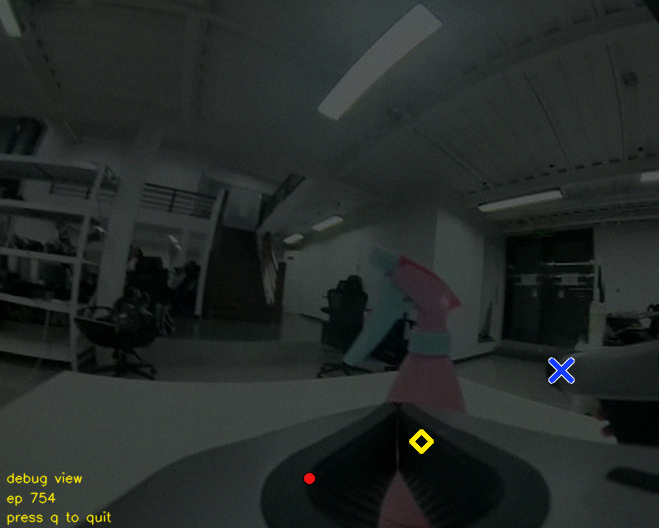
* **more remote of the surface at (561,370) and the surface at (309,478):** surface at (561,370)
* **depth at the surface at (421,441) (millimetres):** 57
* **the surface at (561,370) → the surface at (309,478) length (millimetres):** 153
